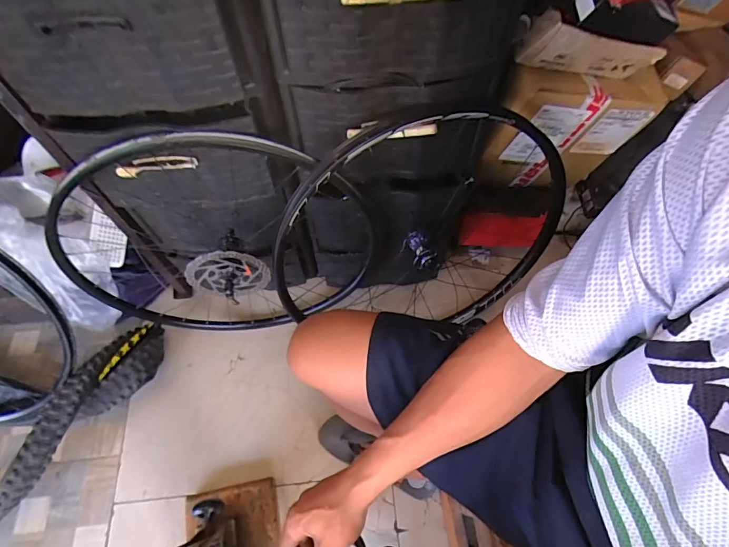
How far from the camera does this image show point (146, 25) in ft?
1.54

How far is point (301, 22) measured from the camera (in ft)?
1.68

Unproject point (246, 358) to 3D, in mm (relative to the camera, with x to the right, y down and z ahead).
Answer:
(-293, 211, 1029)

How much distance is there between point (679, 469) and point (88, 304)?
102.3cm

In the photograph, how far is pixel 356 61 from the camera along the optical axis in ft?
1.83

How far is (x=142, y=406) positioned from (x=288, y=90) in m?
0.81

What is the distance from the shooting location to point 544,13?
61.7 centimetres

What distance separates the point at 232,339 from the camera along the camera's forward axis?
1053mm

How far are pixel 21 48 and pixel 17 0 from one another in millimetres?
64

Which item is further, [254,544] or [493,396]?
[254,544]

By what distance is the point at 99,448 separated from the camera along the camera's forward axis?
3.089 feet

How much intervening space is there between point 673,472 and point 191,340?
40.09 inches

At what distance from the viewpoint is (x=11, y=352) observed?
1041 millimetres

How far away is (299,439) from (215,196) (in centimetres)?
56.3

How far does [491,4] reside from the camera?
20.56 inches

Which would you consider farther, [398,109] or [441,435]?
[398,109]

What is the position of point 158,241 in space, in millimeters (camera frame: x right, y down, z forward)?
(-443, -70, 892)

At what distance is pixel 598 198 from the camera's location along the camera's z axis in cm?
92.5

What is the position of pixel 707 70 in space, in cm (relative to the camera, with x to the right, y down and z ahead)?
(66.6, -39.3, 80.5)

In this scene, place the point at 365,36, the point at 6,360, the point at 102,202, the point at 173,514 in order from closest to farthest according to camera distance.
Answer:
the point at 365,36, the point at 102,202, the point at 173,514, the point at 6,360

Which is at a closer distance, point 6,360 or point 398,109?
point 398,109

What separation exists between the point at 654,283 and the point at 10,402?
124.6 cm

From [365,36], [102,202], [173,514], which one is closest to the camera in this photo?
[365,36]
